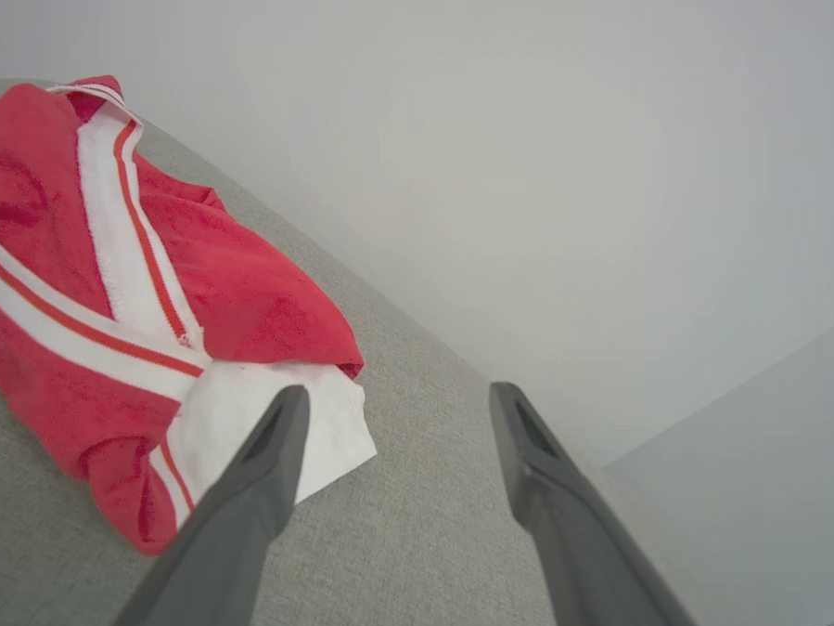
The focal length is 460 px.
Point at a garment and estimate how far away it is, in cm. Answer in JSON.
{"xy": [136, 319], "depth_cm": 14.2}
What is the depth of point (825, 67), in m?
0.481
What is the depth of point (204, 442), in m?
0.185
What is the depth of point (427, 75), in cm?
49.0
